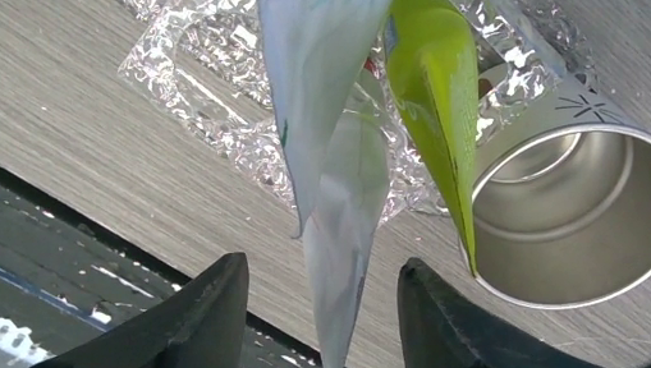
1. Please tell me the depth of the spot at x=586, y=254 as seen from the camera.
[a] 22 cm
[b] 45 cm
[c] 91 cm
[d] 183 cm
a
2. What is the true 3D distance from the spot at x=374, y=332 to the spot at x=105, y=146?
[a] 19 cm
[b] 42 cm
a
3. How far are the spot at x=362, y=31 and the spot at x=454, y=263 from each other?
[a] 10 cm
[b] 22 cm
b
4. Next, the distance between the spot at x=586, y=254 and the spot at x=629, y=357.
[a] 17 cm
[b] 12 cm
a
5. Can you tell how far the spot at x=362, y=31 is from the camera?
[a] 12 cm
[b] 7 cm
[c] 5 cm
a
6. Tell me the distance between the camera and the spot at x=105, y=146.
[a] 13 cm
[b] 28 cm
b
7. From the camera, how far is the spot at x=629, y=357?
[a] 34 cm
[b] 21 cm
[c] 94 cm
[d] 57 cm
a
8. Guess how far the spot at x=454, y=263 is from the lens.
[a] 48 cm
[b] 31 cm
b
